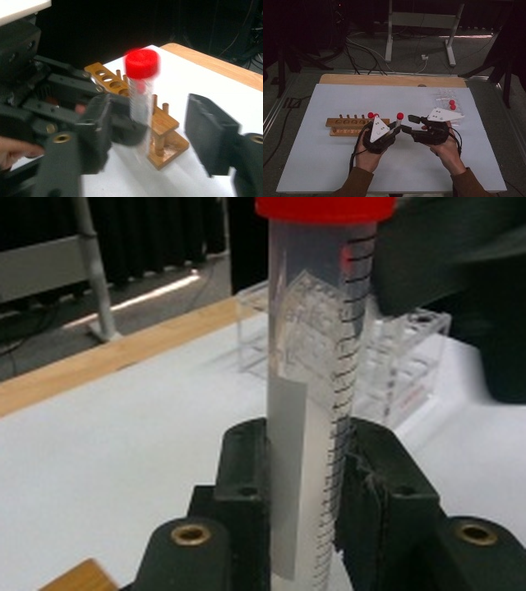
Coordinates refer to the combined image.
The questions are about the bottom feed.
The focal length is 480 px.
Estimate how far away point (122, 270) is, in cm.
224.5
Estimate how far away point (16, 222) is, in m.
1.83
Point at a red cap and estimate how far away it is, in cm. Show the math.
Pixel: (326, 200)
Edges: (256, 202), (394, 202)
Size in the image = 394 - 256 = 138 px
Physical size ≈ 2.0 cm
Distance = focal length × physical size / size in the image = 480 × 2.0 / 138 = 7.0 cm
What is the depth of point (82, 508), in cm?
31.1
